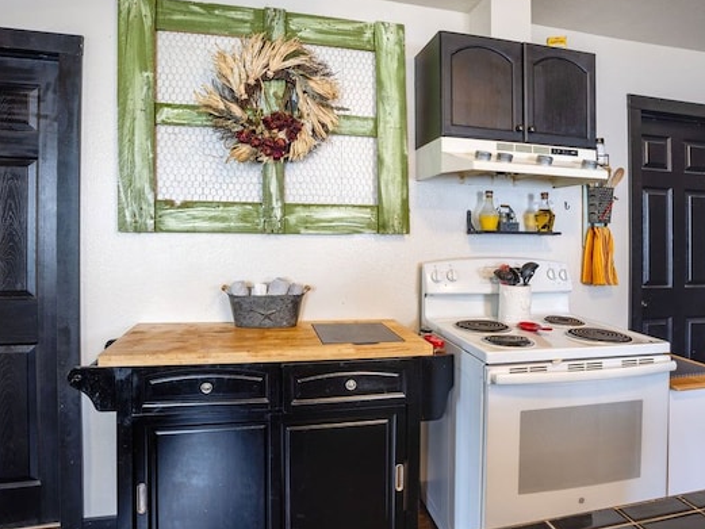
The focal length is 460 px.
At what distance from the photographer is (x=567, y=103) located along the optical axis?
2.12 m

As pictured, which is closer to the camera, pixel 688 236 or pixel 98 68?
pixel 98 68

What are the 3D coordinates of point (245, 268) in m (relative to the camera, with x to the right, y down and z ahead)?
(-0.50, 0.02, 2.13)

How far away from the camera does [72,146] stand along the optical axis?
1952mm

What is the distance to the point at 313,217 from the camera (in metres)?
2.15

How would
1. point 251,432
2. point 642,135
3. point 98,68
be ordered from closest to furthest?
point 251,432 < point 98,68 < point 642,135

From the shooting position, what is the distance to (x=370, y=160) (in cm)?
221

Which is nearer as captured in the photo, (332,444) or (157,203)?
(332,444)

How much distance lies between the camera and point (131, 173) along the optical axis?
1977 mm

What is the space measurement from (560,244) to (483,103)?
96 cm

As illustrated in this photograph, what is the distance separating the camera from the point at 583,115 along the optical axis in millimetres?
2138

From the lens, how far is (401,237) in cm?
229

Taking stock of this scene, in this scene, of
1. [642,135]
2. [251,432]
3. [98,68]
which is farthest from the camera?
[642,135]

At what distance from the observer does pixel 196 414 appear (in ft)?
5.16

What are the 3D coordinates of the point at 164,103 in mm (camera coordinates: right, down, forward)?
(-826, -708, 2005)

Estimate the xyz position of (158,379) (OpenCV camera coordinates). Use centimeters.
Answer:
(-65, 39, 155)

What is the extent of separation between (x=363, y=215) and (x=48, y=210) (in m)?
1.39

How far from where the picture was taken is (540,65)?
2.08 metres

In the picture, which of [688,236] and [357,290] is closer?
[357,290]

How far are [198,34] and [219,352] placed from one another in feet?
4.67

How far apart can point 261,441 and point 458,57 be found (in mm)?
1762

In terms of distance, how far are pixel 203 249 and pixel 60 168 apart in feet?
2.20

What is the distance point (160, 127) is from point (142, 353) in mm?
1027
